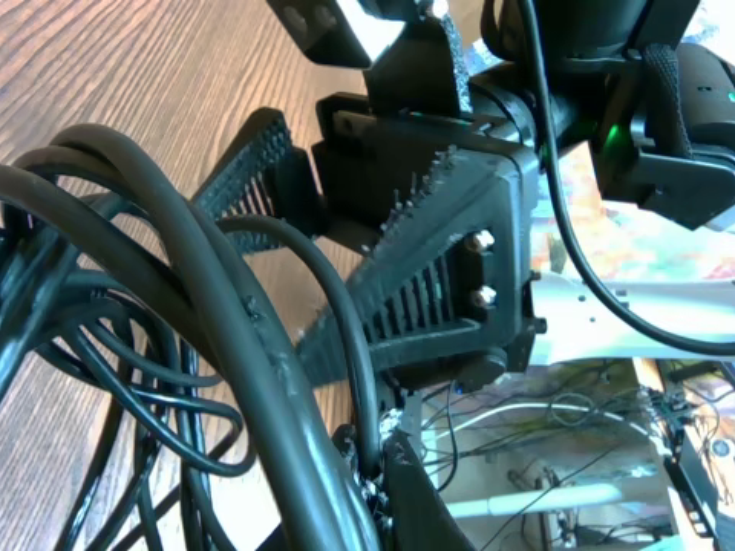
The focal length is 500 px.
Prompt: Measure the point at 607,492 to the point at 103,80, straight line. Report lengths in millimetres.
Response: around 1533 millimetres

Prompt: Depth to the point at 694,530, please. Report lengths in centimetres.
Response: around 108 centimetres

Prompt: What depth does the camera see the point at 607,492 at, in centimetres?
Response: around 138 centimetres

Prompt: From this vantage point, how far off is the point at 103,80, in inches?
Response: around 15 inches

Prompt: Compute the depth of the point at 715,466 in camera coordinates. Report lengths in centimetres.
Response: around 135 centimetres

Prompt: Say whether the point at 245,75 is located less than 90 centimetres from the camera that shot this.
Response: yes

